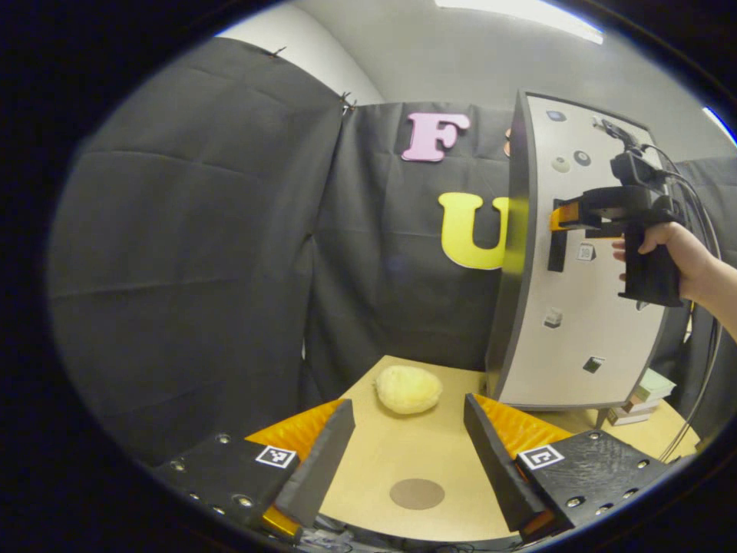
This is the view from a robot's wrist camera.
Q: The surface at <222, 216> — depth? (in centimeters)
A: Close to 67.4 centimeters.
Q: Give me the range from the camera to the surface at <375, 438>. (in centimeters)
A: Close to 48.5 centimeters.
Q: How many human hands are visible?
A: One hand
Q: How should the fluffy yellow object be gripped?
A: Gently, with light pressure
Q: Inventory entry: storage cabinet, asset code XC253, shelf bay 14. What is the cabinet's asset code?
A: The cabinet's asset code is XC253.
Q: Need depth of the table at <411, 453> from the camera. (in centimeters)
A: About 42.3 centimeters from the camera.
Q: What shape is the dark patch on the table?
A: Oval
